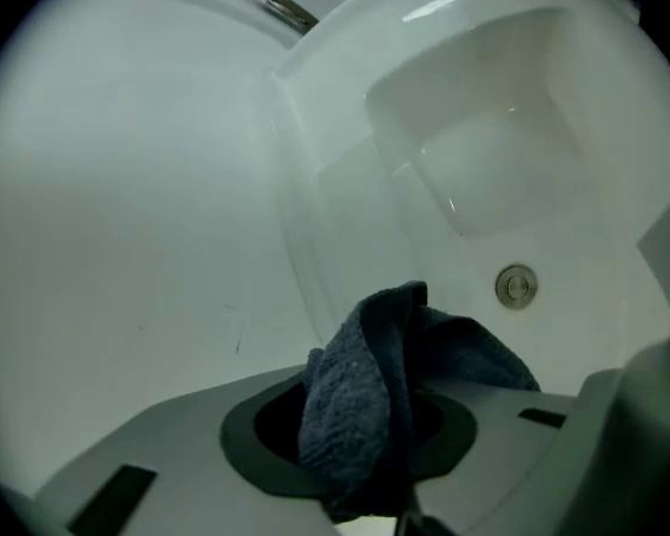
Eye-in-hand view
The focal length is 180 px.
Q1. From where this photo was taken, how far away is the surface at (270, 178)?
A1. 7.6in

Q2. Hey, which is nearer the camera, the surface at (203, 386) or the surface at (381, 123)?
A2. The surface at (203, 386)

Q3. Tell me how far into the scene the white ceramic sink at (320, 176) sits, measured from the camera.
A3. 8.3in

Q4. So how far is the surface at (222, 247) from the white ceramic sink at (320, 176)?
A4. 5.6in

